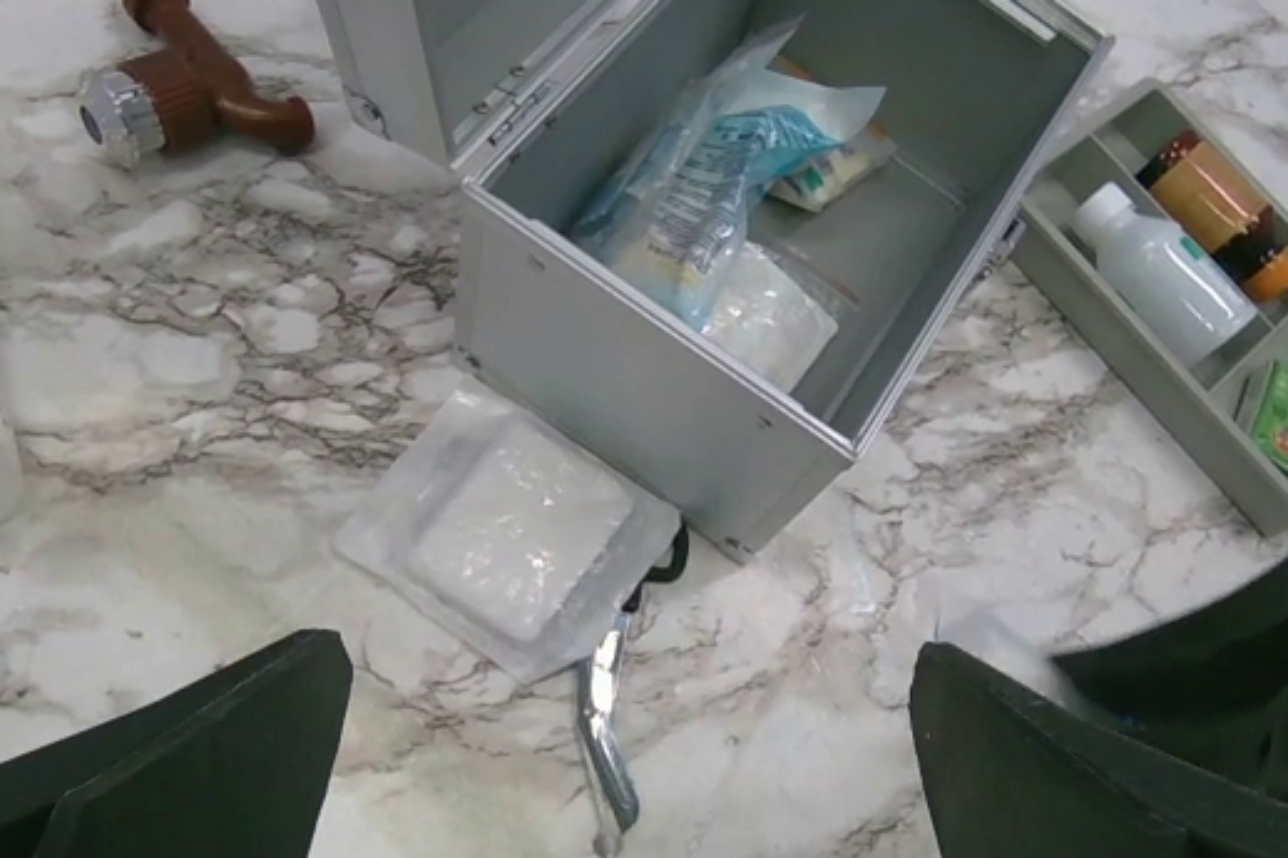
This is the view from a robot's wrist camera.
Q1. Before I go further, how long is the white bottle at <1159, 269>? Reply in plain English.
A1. Estimated 99 mm.

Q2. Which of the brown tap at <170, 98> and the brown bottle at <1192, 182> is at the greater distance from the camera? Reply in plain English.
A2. That's the brown bottle.

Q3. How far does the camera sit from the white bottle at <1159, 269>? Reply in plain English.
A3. About 484 mm.

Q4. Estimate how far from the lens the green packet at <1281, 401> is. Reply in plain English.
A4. Around 498 mm.

